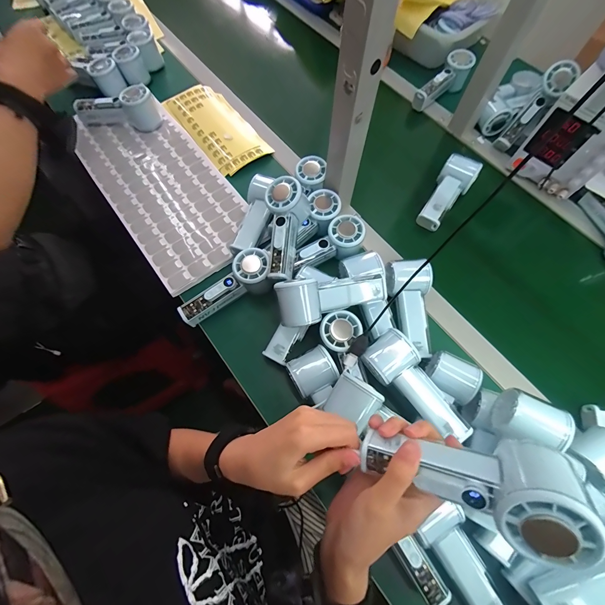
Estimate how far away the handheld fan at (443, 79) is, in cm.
66.8
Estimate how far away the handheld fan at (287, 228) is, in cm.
46.0
